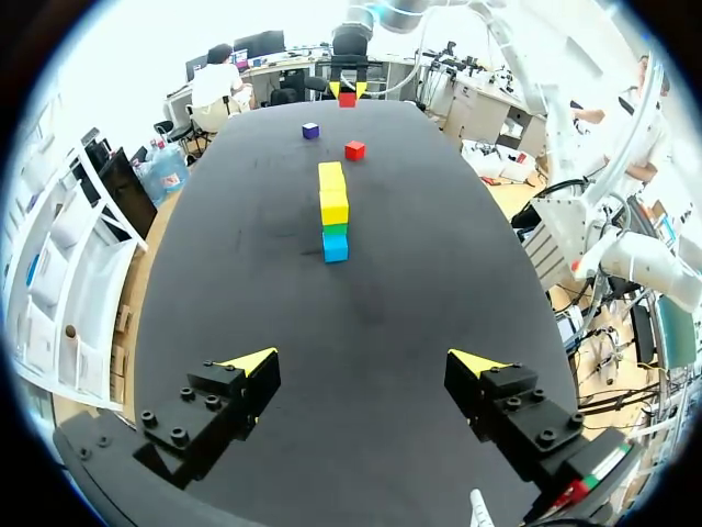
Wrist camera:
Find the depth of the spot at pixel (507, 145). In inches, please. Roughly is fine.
~71 inches
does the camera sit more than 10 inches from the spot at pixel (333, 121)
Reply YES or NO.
YES
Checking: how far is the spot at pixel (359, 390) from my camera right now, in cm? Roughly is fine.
~23 centimeters
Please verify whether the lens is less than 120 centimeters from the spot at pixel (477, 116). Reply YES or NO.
NO
